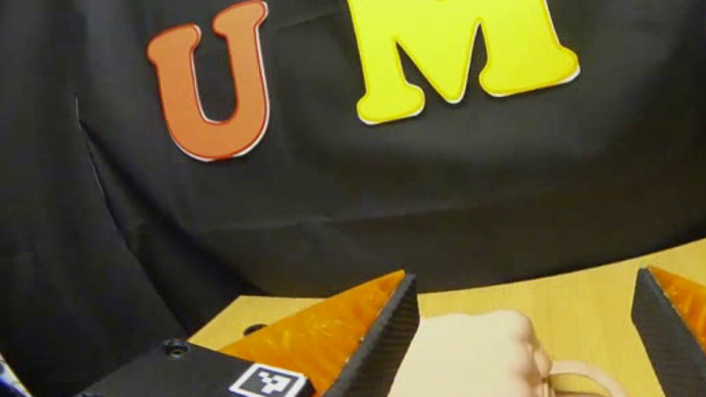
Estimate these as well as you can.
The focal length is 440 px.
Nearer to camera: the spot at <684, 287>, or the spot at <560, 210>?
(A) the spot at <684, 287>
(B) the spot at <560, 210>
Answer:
(A)
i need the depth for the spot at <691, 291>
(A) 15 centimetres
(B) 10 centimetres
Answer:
(B)
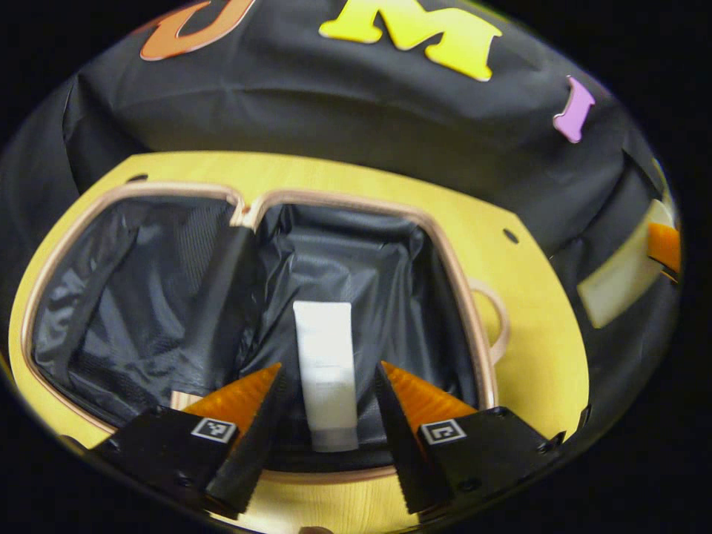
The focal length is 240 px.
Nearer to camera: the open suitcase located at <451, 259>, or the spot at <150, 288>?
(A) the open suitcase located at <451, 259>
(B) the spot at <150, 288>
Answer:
(B)
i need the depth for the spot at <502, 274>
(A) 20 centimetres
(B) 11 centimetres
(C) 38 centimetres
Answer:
(C)
